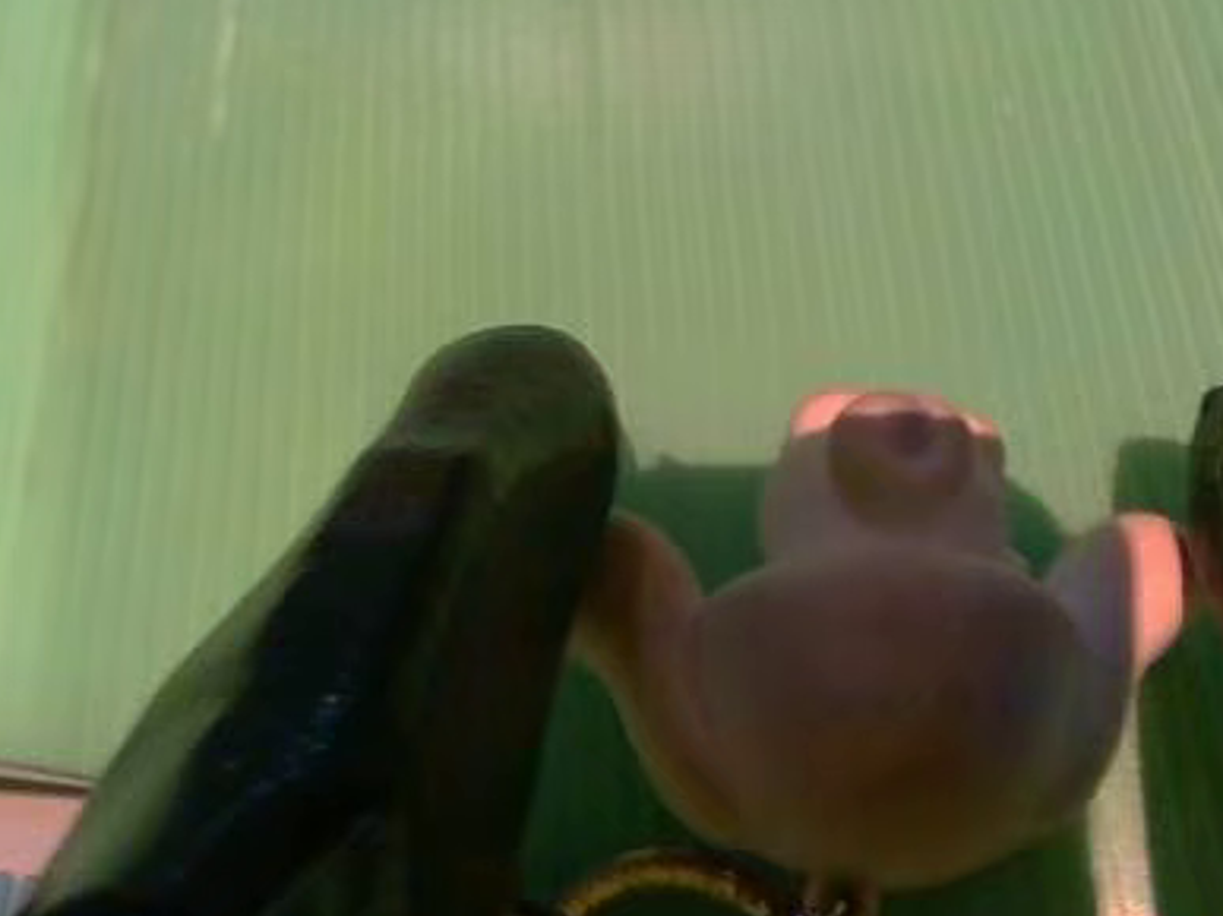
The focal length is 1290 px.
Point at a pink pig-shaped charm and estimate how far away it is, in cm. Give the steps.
Position in the image: (870, 677)
Edges: (628, 520), (1108, 760)
Size in the image = √((1108 − 628)² + (760 − 520)²) = 537 px
Physical size ≈ 4.0 cm
Distance from the camera = focal length × physical size ÷ size in the image = 1290 × 4.0 ÷ 537 = 9.6 cm
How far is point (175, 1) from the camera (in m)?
0.14
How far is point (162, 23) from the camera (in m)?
0.14
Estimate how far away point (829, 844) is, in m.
0.09
